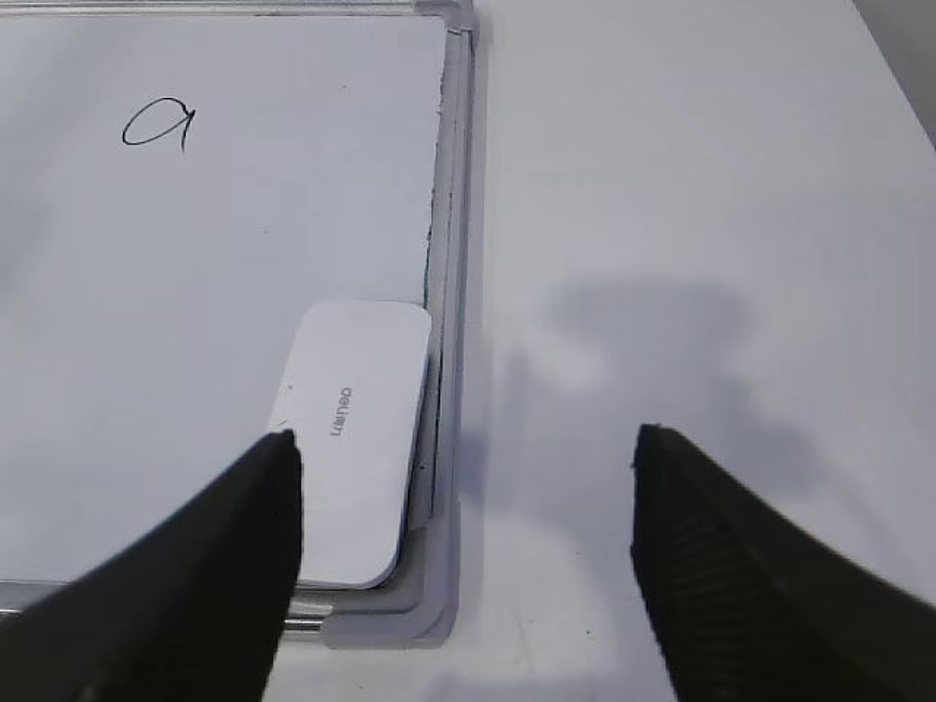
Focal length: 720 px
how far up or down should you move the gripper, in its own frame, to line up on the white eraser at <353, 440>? 0.094 meters down
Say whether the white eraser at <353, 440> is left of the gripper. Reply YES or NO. YES
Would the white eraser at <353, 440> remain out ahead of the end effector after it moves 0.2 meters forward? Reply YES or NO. NO
